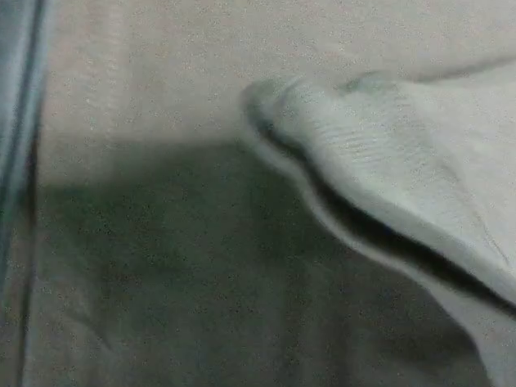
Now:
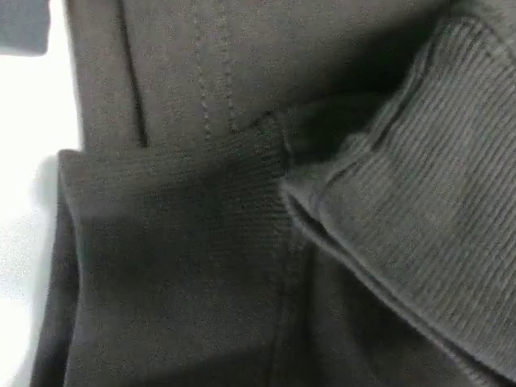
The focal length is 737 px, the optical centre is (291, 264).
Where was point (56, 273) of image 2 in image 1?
out of view
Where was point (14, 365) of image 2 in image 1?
out of view
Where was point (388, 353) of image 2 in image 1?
out of view
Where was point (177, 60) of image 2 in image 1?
out of view
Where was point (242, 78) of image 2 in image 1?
out of view
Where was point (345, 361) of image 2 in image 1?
out of view
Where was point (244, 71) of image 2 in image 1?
out of view
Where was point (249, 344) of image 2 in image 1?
out of view
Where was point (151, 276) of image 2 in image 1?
out of view
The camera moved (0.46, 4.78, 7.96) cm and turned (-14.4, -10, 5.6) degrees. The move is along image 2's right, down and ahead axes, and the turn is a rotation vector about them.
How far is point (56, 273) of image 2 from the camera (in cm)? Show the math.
Same point in image 1: out of view, so can't triangulate
Depth ≈ 18.2 cm
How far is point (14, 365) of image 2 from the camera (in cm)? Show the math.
Same point in image 1: out of view, so can't triangulate
Depth ≈ 19.1 cm
